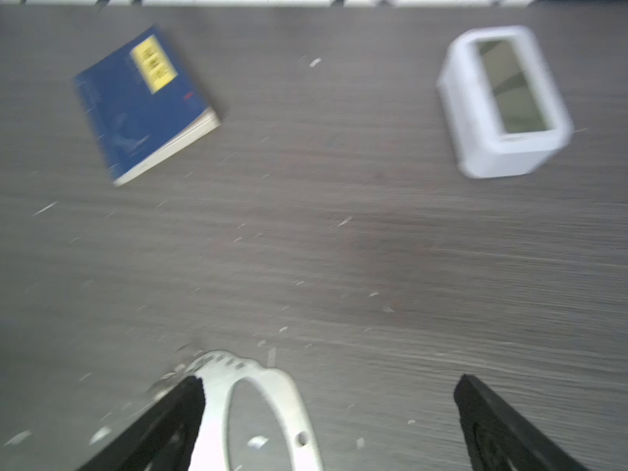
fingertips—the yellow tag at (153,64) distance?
about 42.1 centimetres
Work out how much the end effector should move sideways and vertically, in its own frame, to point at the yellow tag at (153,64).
left by 22.3 centimetres, up by 12.2 centimetres
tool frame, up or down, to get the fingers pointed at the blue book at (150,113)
up
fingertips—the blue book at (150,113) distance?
about 35.9 centimetres
